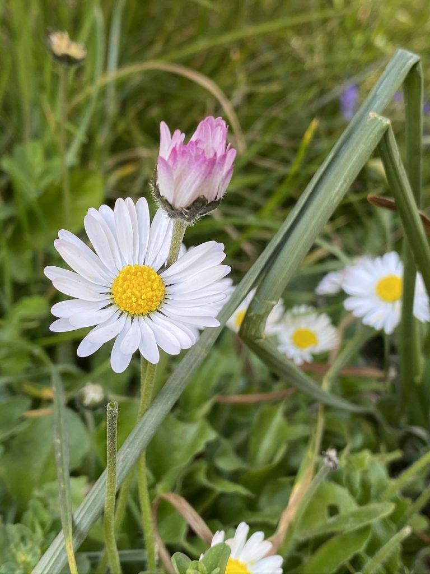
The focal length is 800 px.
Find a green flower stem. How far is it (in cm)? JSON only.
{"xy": [63, 143], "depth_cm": 16.1}
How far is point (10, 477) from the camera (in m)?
0.135
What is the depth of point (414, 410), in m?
0.162
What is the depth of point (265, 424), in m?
0.154
